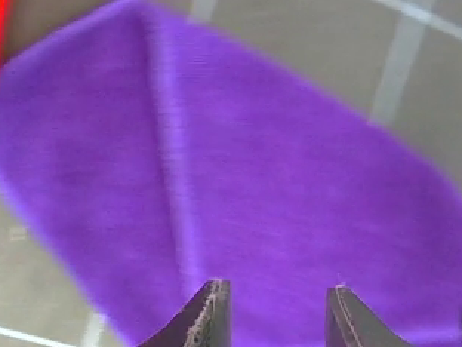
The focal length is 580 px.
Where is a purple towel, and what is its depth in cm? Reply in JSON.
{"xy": [172, 162], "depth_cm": 28.1}
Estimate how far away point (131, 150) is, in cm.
27.6
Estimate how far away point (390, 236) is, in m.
0.311
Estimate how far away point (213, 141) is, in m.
0.285
